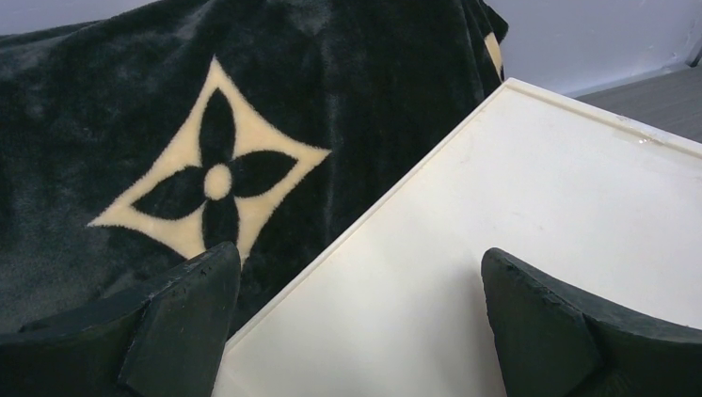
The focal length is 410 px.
Which is closer: point (286, 388), point (209, 59)?
Point (286, 388).

Measured from the camera, is point (656, 4) farther than point (444, 0)?
Yep.

please estimate depth for point (224, 384)
Give it in inches.
5.3 in.

From point (209, 59), how far is point (251, 144), in inches?
2.7 in.

Point (251, 144) closer than 6.1 in to the lens?
Nope.

Tell me the distance from the camera to point (534, 116). Give it in inches.
8.6 in.

